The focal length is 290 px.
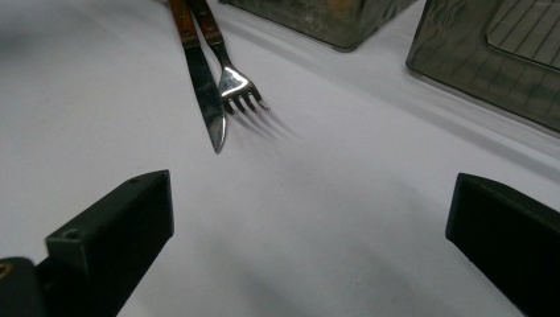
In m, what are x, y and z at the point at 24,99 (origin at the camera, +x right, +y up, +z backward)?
(-0.178, 0.041, -0.199)

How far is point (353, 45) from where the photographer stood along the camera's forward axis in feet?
0.658

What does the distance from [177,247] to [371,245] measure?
0.277 feet

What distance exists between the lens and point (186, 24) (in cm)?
22.7

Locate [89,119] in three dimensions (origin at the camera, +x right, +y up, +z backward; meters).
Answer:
(-0.121, 0.025, -0.182)

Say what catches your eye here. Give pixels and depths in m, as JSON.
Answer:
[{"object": "knife blade", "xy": [206, 99], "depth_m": 0.178}]

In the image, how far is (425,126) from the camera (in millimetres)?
159

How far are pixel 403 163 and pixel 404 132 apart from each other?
2.1 cm

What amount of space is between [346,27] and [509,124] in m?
0.112

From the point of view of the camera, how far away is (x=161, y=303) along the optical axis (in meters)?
0.114

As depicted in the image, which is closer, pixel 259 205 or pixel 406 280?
pixel 406 280

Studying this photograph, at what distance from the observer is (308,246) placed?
4.85 inches

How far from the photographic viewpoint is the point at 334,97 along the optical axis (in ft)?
0.581

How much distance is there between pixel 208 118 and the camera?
0.170 m

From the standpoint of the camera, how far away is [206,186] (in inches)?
5.71

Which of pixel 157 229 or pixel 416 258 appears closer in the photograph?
pixel 157 229

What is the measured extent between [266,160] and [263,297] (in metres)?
0.067
